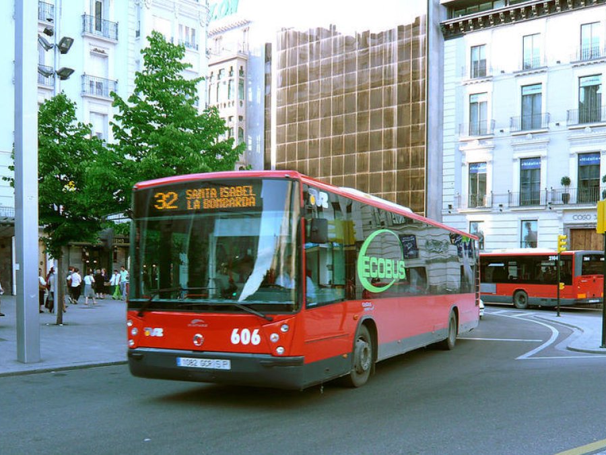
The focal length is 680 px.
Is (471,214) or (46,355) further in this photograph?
(471,214)

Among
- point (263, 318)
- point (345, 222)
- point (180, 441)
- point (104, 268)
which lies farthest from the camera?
point (104, 268)

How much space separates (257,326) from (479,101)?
40.4 m

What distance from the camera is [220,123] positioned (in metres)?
19.4

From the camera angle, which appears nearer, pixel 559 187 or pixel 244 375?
pixel 244 375

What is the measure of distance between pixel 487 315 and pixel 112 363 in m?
19.9

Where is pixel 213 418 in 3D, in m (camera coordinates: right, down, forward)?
(-1.01, 2.16, 7.67)

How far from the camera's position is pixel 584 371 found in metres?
11.4

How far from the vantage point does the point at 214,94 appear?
70.0 m

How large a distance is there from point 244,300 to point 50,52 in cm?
3322

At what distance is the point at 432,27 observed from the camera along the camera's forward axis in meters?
48.9

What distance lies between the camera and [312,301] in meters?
8.25

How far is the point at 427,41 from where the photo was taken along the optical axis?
49302 millimetres

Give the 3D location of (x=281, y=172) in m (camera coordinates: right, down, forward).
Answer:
(-0.26, -0.66, 8.15)

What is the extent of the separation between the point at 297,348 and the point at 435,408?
1883mm

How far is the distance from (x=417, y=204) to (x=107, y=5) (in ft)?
83.4

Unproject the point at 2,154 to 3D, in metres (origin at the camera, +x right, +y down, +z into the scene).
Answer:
(-15.03, -3.67, 33.87)

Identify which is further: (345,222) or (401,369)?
(401,369)

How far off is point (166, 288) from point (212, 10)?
71.3 meters

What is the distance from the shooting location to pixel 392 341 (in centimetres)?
1137

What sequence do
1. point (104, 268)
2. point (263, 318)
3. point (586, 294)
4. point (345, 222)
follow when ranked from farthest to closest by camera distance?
point (104, 268), point (586, 294), point (345, 222), point (263, 318)

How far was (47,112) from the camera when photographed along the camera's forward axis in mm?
20012

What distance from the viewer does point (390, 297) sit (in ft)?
36.7
